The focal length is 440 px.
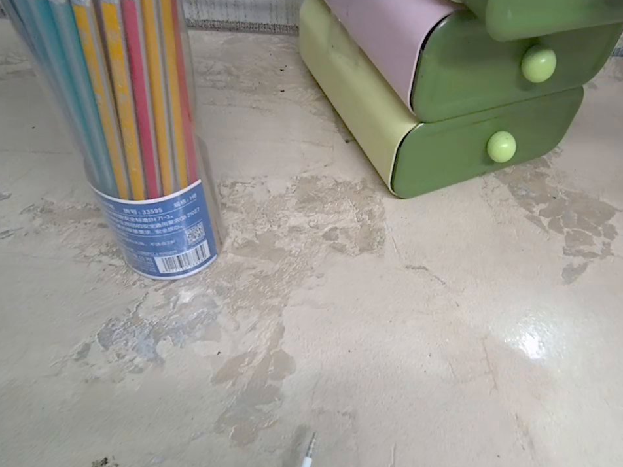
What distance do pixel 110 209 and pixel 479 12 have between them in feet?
0.737

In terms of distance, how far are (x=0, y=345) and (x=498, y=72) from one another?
1.142 feet

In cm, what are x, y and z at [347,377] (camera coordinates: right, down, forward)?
(2.4, 8.5, 27.1)

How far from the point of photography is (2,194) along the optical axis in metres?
0.364

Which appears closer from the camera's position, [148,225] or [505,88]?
[148,225]

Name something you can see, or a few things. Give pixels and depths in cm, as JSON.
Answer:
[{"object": "pencil tub", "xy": [123, 91], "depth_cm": 22.3}]

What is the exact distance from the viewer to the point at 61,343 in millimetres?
290

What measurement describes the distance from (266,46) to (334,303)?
1.055 feet

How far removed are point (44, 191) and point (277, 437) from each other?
244 mm

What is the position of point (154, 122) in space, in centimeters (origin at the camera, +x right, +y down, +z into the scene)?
(-7.2, -4.9, 24.1)

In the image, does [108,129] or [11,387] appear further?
[11,387]

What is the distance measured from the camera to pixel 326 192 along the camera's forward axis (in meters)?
0.374

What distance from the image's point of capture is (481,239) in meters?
0.345

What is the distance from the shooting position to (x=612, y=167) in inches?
16.06

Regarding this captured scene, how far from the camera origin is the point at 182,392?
268 millimetres

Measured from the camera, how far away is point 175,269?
0.309m

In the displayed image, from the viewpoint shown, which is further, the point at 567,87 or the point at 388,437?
the point at 567,87

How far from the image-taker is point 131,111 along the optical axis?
231 millimetres
